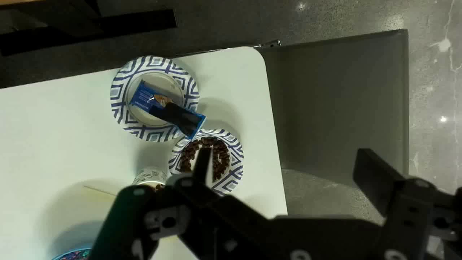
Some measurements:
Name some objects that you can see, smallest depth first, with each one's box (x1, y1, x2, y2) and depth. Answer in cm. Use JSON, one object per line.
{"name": "white paper cup", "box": [132, 166, 168, 188], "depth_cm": 46.2}
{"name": "blue snack bar", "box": [130, 80, 206, 139], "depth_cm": 47.0}
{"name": "patterned paper plate", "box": [110, 56, 199, 142], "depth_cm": 48.5}
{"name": "patterned paper plate", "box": [168, 129, 244, 195], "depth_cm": 54.1}

